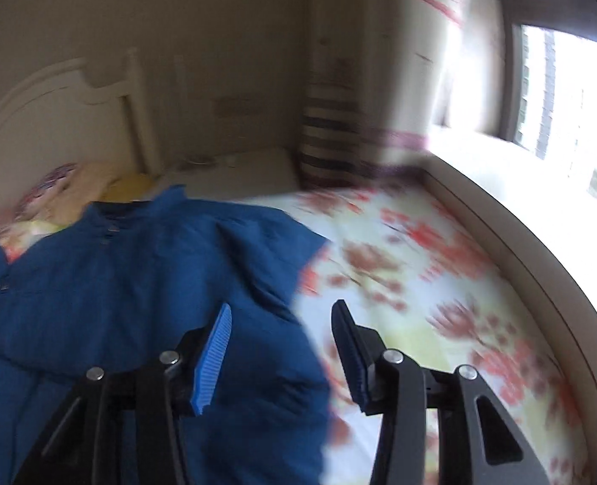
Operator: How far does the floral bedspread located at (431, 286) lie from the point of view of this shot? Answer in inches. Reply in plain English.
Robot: The z-distance from the camera to the floral bedspread located at (431, 286) is 9.0 inches.
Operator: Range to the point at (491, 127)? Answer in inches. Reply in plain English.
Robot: The z-distance from the camera to the point at (491, 127) is 22.7 inches.
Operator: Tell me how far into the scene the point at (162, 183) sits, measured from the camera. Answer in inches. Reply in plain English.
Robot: The point at (162, 183) appears at a camera distance of 32.5 inches.
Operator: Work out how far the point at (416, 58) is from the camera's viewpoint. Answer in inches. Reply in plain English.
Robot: Relative to the camera, the point at (416, 58) sits at a depth of 10.8 inches.
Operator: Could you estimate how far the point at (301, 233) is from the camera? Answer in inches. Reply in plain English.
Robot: The point at (301, 233) lies at roughly 10.6 inches from the camera.
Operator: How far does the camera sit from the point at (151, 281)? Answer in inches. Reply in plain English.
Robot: The point at (151, 281) lies at roughly 7.9 inches from the camera.
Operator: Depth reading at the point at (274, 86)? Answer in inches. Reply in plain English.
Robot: The photo places the point at (274, 86) at a depth of 35.8 inches.
